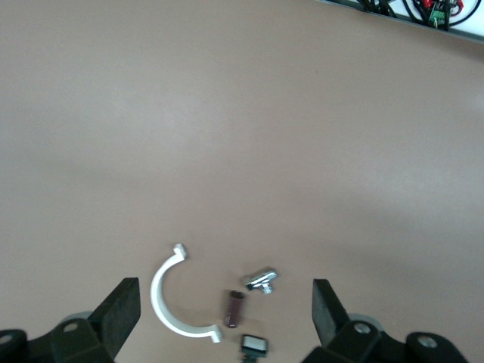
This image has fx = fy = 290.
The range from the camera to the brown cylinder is 544 mm.
